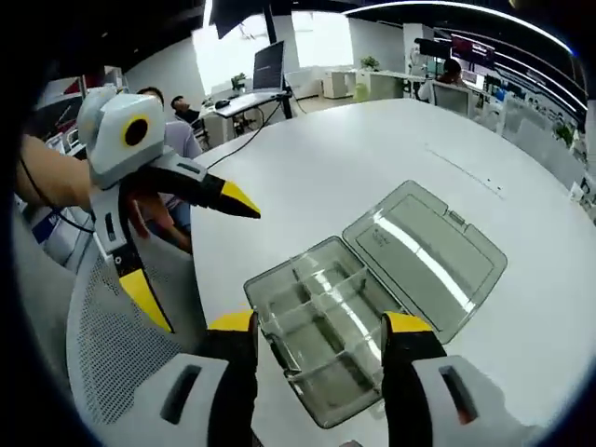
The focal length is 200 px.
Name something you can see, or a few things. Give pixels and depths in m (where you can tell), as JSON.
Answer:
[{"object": "clear plastic compartment box", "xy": [326, 326]}, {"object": "white table", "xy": [372, 140], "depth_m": 0.485}]

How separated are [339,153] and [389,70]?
5.26 m

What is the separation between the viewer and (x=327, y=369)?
160 mm

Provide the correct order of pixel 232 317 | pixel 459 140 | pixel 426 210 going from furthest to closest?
pixel 459 140
pixel 426 210
pixel 232 317

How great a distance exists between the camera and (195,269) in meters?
0.27

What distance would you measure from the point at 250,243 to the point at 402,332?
0.25m

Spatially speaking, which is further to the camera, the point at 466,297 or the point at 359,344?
the point at 359,344

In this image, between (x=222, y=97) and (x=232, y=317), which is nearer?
(x=232, y=317)

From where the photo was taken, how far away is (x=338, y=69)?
141.34 inches

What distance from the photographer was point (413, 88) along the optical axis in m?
2.79

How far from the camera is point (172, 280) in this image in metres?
0.23

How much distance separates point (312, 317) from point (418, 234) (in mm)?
149

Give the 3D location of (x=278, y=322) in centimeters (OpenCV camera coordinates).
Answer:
(-3.2, 8.9, 16.3)

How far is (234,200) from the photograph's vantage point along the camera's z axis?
6.86 inches

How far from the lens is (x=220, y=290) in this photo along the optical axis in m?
0.24

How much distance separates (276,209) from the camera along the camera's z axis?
332mm

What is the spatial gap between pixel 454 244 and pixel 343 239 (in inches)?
5.05

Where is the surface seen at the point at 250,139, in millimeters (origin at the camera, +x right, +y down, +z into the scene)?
(-208, -291, 588)
